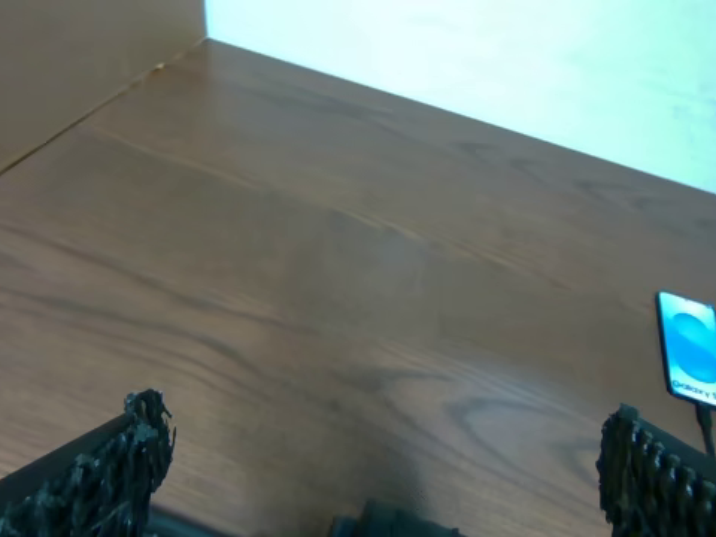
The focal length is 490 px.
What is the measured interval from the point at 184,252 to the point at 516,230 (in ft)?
1.408

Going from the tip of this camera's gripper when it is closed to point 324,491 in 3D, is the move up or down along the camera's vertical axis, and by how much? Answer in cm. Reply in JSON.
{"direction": "down", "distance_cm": 15.2}

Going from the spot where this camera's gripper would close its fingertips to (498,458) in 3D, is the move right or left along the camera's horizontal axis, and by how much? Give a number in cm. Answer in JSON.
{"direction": "right", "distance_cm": 12.6}

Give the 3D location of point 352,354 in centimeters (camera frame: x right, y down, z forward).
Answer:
(-0.5, 8.7, 49.7)

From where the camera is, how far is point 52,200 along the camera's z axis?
1.927ft

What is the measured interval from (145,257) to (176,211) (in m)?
0.081

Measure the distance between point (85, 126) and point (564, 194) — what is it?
70.4 centimetres

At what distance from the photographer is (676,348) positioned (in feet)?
1.790

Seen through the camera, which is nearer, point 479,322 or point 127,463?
point 127,463

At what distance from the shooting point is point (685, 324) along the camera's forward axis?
572 mm

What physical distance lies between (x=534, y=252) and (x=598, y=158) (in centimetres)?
30.7

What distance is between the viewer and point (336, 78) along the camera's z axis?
0.880 meters

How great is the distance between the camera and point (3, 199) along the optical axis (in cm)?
58.0

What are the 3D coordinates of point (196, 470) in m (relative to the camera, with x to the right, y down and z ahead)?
(-0.133, 0.167, 0.406)

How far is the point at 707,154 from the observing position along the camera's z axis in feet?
2.479

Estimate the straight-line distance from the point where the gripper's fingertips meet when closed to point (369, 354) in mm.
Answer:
407

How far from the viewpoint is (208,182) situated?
645mm

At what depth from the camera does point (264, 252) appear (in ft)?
1.882

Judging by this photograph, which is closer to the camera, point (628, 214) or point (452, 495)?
point (452, 495)

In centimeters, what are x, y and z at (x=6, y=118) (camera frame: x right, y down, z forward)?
(-42.1, -18.0, 59.8)

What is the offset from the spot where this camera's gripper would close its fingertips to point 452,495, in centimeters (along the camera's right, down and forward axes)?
(7.8, 16.3, 31.8)

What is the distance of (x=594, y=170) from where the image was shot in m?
0.786

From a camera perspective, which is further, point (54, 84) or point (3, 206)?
point (54, 84)

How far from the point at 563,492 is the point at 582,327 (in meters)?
0.203

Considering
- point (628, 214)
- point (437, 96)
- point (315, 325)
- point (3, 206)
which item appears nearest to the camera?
point (315, 325)

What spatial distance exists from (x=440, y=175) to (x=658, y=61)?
36.5 cm

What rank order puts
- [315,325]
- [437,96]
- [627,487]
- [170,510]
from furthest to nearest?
[437,96], [315,325], [170,510], [627,487]
